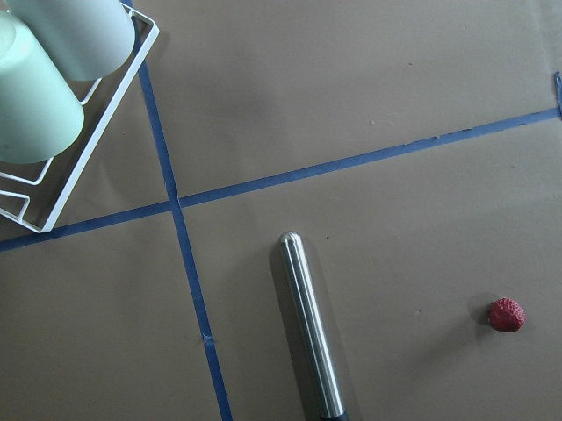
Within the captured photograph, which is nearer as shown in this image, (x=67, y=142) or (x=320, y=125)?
(x=67, y=142)

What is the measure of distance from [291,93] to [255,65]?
0.045 m

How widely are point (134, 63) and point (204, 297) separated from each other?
233 mm

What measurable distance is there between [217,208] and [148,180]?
0.071 metres

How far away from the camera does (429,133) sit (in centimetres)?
40.5

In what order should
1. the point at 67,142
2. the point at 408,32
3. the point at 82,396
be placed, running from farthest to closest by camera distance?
the point at 408,32 > the point at 82,396 > the point at 67,142

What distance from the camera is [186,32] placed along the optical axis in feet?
1.307

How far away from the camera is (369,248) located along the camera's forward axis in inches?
15.70

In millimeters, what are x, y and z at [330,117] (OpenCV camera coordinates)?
(48, -93, 402)

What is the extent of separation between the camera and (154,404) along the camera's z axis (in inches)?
15.13

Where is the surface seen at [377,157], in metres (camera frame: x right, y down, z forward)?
(0.094, -0.055, 0.402)

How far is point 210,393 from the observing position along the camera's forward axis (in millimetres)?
387

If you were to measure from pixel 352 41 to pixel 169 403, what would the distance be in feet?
1.287

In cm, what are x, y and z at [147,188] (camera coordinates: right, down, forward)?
(-12.8, -2.4, 39.2)

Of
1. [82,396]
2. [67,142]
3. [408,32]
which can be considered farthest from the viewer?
[408,32]

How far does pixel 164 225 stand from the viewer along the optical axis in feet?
1.284

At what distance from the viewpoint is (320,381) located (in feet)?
1.230

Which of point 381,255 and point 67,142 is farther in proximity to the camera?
point 381,255

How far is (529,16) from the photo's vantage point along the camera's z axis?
0.414 metres

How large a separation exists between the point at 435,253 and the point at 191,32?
0.322 m

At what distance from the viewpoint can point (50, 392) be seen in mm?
380

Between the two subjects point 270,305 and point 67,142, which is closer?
point 67,142
